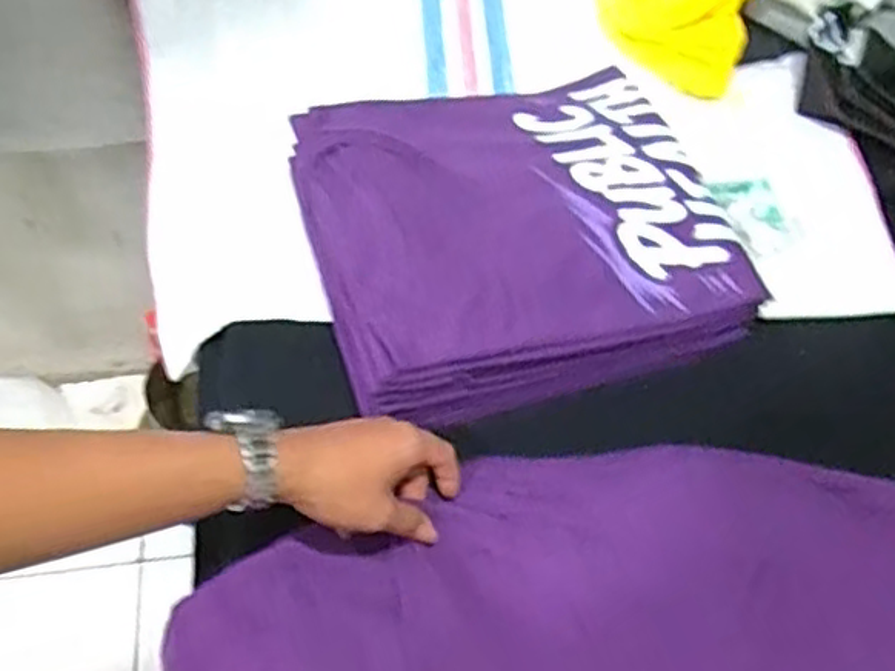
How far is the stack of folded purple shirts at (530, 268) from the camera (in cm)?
73.4
